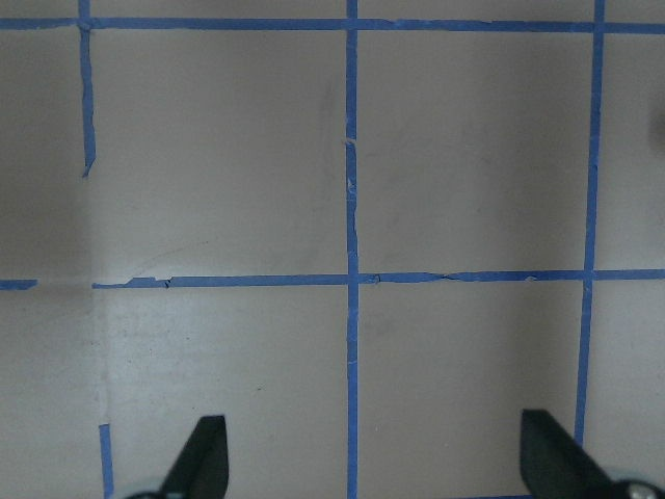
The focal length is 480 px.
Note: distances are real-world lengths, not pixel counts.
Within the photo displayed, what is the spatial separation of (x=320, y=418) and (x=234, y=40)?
37.5cm

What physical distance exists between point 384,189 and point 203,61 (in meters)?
0.206

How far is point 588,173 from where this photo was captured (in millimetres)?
472

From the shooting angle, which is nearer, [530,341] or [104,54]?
[104,54]

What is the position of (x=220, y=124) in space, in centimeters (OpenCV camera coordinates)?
(-11.0, -11.4, 44.9)

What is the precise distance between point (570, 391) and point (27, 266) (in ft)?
1.815

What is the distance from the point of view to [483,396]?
0.492m

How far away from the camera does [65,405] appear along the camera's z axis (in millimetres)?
471

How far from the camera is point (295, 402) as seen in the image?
48.3cm

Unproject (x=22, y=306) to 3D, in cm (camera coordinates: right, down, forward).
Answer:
(-30.3, 5.7, 45.8)

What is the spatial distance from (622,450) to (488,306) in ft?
0.720

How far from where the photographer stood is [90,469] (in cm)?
47.9

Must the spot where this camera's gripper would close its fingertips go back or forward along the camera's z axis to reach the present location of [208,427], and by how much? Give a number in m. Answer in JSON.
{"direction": "back", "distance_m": 0.025}

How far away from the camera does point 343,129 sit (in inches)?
17.93

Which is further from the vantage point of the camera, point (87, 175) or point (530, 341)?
point (530, 341)

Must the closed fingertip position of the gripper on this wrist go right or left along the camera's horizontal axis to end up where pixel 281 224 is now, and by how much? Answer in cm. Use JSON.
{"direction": "left", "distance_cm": 6.6}

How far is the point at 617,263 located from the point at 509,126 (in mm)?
178

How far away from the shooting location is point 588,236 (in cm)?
47.9

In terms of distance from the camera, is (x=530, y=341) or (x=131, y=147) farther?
(x=530, y=341)

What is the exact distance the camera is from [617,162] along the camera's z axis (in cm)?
47.2

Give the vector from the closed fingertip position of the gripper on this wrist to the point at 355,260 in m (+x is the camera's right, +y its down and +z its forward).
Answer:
(0.006, -0.046, 0.310)

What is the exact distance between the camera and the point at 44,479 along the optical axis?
478mm

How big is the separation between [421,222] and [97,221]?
309 mm

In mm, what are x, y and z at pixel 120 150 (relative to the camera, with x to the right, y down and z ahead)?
(-204, -90, 447)

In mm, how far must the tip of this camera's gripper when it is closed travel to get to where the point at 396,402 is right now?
346
